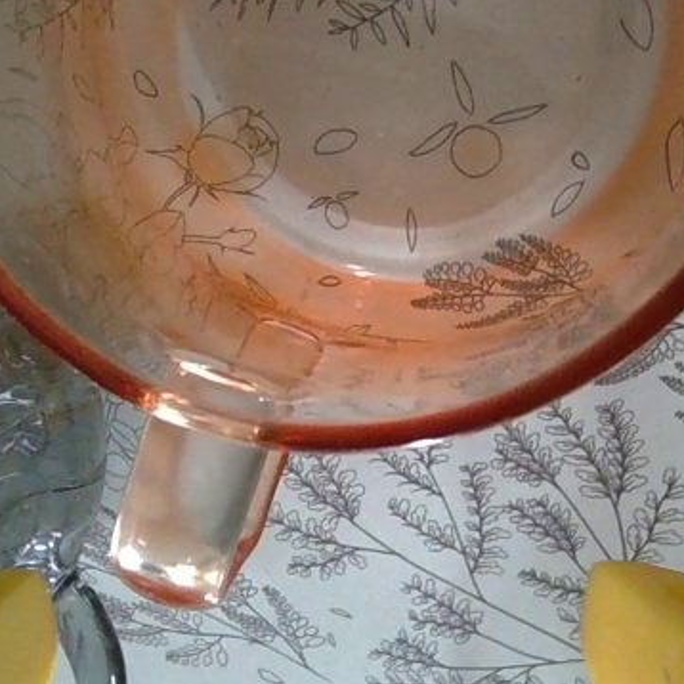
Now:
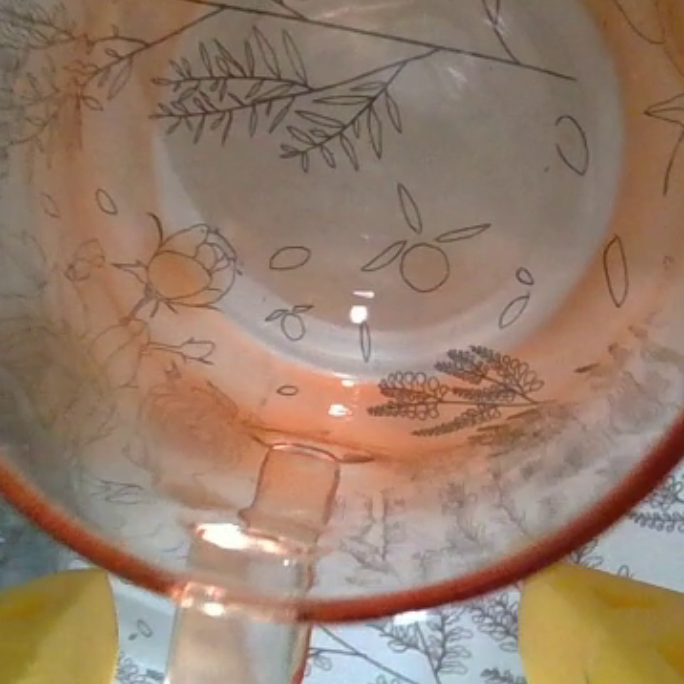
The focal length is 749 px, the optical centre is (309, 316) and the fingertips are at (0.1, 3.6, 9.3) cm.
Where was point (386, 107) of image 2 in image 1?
out of view
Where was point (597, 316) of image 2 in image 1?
[652, 202]
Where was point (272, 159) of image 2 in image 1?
[319, 36]
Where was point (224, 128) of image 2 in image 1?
[270, 3]
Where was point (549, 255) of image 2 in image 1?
[606, 137]
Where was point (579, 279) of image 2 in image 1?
[636, 163]
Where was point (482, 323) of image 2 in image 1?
[532, 211]
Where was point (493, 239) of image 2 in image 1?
[549, 121]
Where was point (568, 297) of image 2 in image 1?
[620, 180]
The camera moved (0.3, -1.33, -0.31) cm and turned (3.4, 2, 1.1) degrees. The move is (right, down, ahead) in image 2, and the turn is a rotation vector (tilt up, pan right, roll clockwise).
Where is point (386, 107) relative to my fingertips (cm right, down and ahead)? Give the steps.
Match in image 1: out of view, so can't triangulate
Depth by eye ≈ 13.7 cm
Right of the camera = (x - centre x) * depth / focal length = (386 - 309) * 13.7 / 749 = 1.4 cm
Down from the camera = (y - centre y) * depth / focal length = (107 - 316) * 13.7 / 749 = -3.8 cm
From the fingertips = (right, down, depth) - fingertips = (1.4, -3.8, 13.7) - (0.1, 3.6, 9.3) = (1.3, -7.4, 4.4) cm
Between the fingers? no
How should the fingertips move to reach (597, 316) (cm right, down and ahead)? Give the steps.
Match in image 1: (652, 202)
Lens distortion: small
With the camera's turn undone = (652, 202) rotated by (-3.4, -2, -1.1) degrees = (617, 242)
Parallax in y = 242 - 316 = -74 px
Pixels from centre = 242 - 316 = -74 px
Depth = (focal length * move down - pixels from centre * move ahead) / parallax = (749 * (-1.33) - (-74) * (-0.31)) / (-74) = (-996.17 - 22.94) / (-74) = -1019.11 / (-74) = 13.8 cm
Right of the camera = (x - centre x) * depth / focal length = (597 - 309) * 13.8 / 749 = 5.3 cm
Down from the camera = (y - centre y) * depth / focal length = (316 - 316) * 13.8 / 749 = 0.0 cm
From the fingertips = (right, down, depth) - fingertips = (5.3, 0.0, 13.8) - (0.1, 3.6, 9.3) = (5.2, -3.6, 4.5) cm
Between the fingers? no
